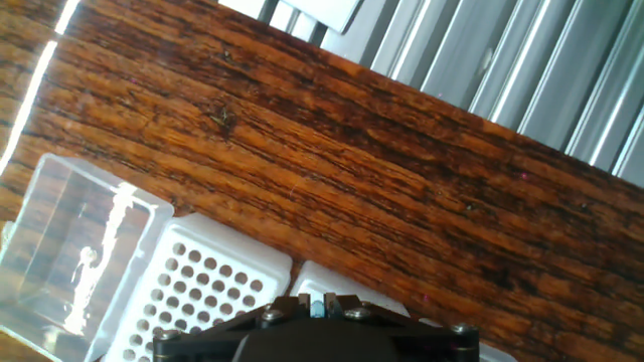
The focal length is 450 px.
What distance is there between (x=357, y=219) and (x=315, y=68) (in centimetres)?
11.4

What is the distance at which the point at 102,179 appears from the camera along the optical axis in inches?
12.73

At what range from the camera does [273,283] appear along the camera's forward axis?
0.926 ft

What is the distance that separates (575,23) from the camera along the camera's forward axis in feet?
1.08

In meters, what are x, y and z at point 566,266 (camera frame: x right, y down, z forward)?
(0.178, 0.066, 0.337)

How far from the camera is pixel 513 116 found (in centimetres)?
33.3

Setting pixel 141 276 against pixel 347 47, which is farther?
pixel 347 47

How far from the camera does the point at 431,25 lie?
329 mm

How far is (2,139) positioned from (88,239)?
0.10 m

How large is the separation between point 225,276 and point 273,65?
0.15 meters

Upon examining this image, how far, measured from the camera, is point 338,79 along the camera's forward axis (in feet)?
1.08

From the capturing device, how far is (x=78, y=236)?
33.2 centimetres

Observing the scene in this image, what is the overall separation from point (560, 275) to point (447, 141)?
13.0 centimetres

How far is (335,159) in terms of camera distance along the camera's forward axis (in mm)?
333

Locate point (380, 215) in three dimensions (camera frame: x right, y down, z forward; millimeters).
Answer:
(41, 28, 335)

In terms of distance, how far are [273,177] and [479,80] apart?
16.6cm

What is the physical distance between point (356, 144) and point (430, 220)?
78 millimetres

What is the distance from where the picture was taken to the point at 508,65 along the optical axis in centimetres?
33.1

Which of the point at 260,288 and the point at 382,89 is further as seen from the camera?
the point at 382,89

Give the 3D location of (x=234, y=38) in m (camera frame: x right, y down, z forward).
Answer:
(-0.065, -0.100, 0.328)
